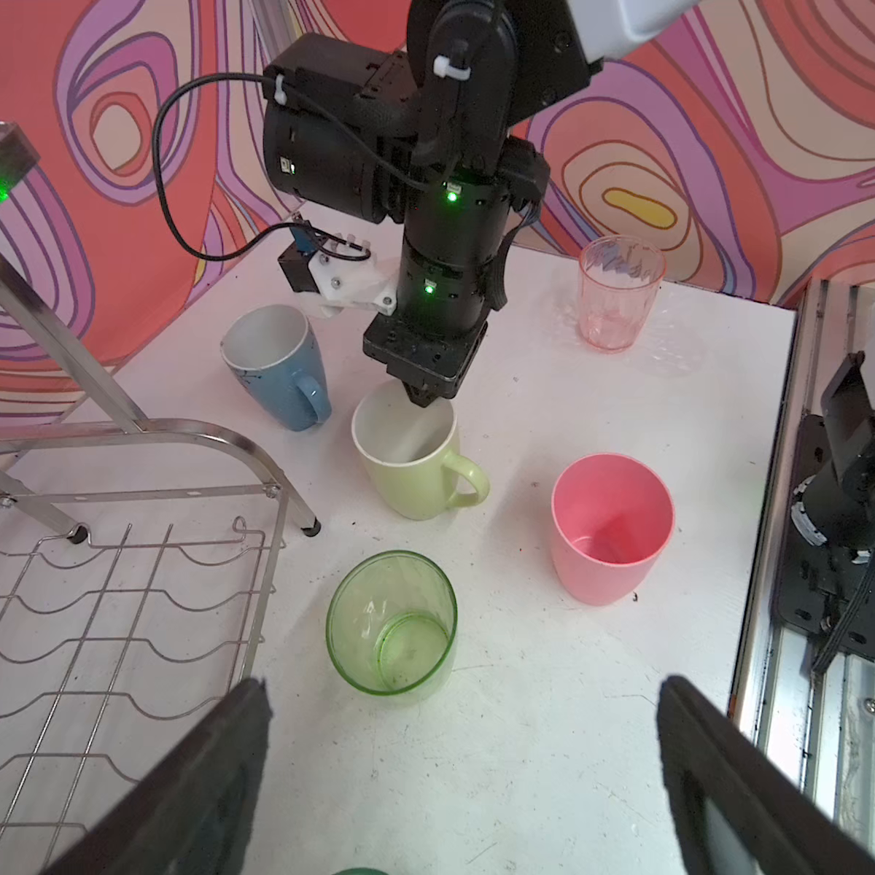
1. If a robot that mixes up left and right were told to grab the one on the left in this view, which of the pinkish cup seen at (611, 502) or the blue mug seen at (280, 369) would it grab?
the pinkish cup
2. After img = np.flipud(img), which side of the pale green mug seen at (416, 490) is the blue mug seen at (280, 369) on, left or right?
left
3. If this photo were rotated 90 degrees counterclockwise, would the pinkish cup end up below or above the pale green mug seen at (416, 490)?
above
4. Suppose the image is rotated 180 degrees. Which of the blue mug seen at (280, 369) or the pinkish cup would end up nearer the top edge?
the pinkish cup
